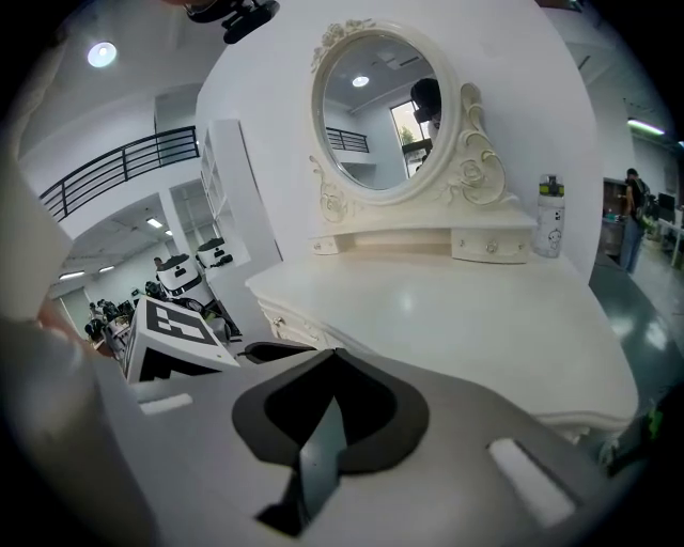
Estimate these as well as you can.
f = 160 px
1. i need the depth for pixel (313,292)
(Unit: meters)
roughly 0.384 m
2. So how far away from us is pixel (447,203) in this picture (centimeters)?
roughly 37.4 cm
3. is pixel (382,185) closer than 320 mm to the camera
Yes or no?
no
